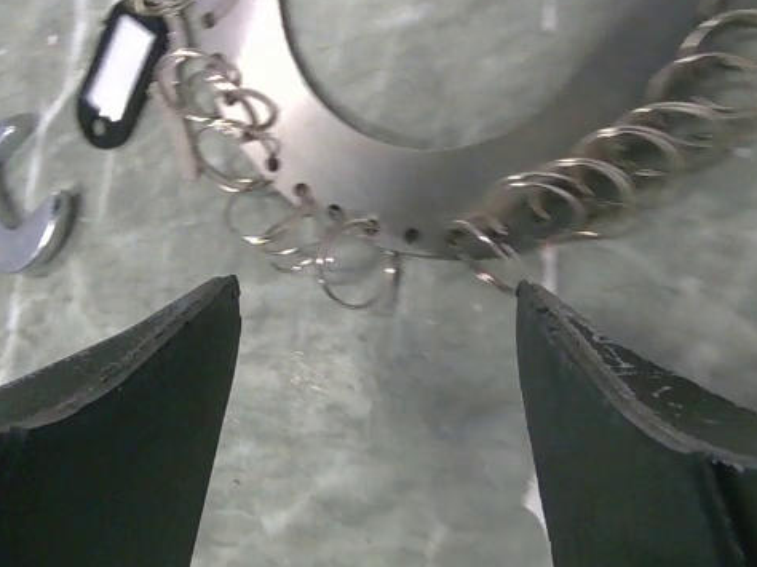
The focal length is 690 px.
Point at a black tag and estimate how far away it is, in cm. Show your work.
Location: (130, 48)
Edges: (91, 143), (143, 16)
Size in pixels = √((143 - 91)² + (143 - 16)²) = 137 px
True size ≈ 4.3 cm
Distance from the camera = focal length · true size / size in pixels = 690 · 4.3 / 137 = 21.7 cm
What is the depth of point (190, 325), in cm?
11.5
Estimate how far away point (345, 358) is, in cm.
19.6
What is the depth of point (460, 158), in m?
0.18
